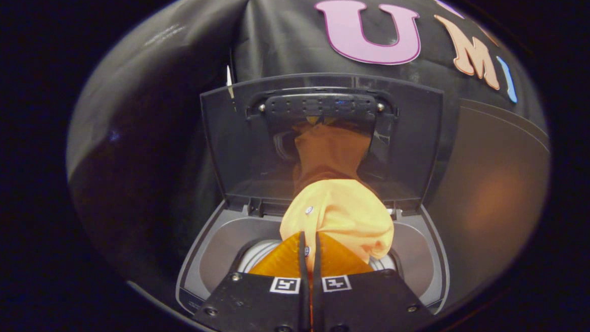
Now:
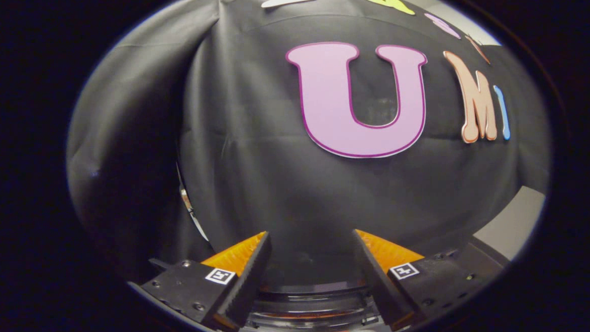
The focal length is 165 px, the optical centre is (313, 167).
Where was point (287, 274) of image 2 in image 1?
hidden
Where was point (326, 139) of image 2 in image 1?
[345, 49]
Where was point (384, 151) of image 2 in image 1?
[389, 61]
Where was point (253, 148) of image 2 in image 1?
[291, 56]
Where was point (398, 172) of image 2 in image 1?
[402, 79]
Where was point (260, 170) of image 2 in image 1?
[295, 69]
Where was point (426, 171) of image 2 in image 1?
[427, 84]
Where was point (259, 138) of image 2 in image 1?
[295, 50]
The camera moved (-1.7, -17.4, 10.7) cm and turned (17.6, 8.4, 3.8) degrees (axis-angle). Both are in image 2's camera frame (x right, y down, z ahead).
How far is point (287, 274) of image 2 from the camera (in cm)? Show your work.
In image 1: hidden, so can't triangulate
Depth by eye ≈ 40.0 cm
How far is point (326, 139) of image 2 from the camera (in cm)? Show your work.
In image 1: (345, 49)
Lens distortion: too large to triangulate
Depth by eye ≈ 31.4 cm
